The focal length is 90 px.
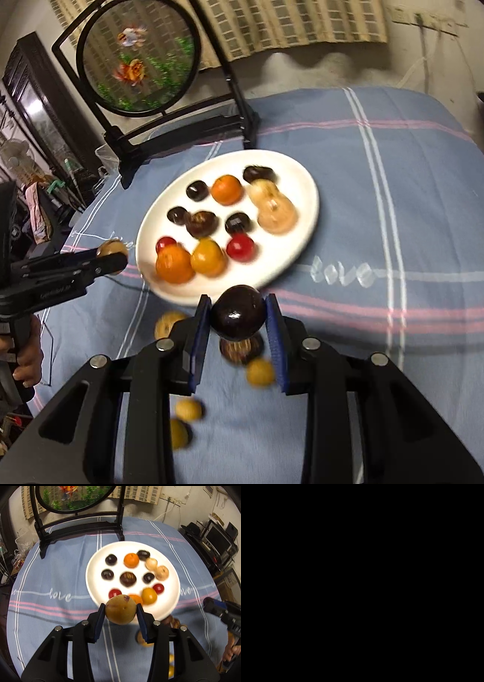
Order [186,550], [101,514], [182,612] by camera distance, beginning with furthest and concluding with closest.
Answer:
[186,550] > [101,514] > [182,612]

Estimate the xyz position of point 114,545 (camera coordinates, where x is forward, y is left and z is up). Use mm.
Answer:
(279, 19, 114)

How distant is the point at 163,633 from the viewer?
0.206 ft

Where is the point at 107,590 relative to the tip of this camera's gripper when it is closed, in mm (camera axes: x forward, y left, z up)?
(93, 31, 12)

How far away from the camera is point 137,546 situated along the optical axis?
295mm

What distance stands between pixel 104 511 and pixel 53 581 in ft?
3.012

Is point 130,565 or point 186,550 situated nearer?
point 130,565

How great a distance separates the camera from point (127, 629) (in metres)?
0.186

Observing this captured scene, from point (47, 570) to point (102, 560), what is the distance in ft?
0.629

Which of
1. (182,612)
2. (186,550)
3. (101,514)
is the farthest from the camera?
(186,550)

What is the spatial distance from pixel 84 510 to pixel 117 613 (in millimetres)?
353

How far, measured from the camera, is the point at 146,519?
0.902 m

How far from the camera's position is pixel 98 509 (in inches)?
28.81

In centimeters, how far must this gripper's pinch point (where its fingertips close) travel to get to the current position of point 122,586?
10.6

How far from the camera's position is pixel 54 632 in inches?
2.23

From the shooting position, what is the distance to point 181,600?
0.231m

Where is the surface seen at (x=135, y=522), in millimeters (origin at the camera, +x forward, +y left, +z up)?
(436, -86, 329)

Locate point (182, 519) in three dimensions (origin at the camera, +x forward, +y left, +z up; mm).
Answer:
(846, -870, 855)

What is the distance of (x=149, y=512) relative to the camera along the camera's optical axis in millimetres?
807

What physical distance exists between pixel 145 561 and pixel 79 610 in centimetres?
23.7

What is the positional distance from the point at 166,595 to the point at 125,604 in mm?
170

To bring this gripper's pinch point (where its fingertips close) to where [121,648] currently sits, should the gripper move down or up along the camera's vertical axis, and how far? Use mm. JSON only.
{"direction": "down", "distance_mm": 111}

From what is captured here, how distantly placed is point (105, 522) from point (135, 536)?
13.9 cm

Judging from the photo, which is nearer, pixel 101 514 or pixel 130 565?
pixel 130 565

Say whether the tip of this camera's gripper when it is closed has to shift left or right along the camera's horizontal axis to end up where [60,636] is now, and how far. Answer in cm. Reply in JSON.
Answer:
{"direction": "left", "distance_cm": 5.0}

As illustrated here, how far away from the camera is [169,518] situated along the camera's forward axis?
0.862 metres

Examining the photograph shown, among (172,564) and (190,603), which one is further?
(172,564)
